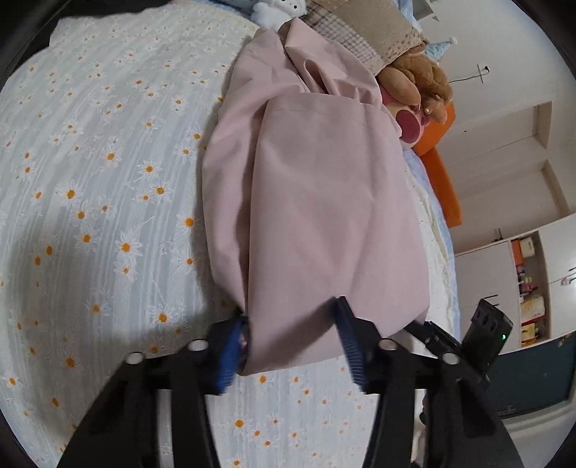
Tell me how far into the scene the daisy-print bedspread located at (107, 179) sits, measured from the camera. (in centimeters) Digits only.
9.1
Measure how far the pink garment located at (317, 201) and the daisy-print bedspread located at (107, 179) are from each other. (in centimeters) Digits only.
12.9
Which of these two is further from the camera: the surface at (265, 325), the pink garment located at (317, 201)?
pink garment located at (317, 201)
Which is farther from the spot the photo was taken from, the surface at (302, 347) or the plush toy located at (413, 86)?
plush toy located at (413, 86)
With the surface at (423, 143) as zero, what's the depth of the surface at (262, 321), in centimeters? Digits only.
-80.8
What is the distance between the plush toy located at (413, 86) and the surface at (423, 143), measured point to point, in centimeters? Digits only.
49.2
